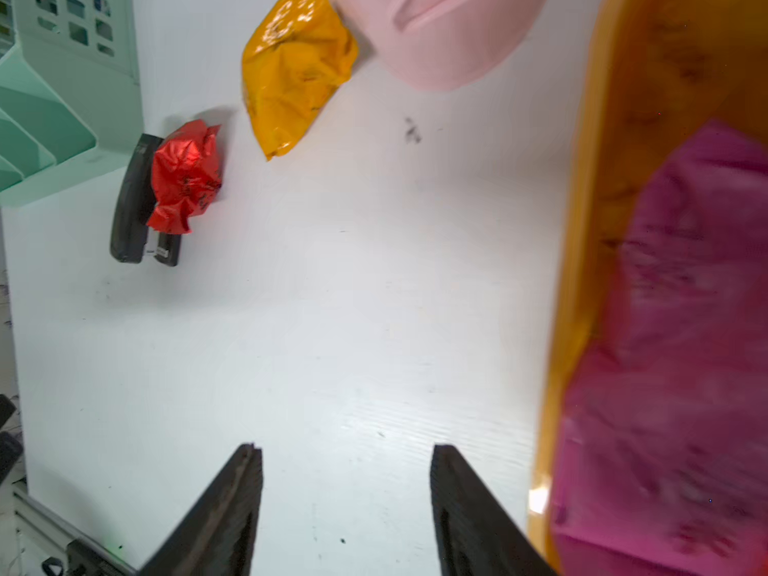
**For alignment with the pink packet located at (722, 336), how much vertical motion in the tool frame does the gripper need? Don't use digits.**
one inch up

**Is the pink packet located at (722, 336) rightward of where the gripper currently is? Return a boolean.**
true

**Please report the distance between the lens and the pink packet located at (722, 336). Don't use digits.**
four inches

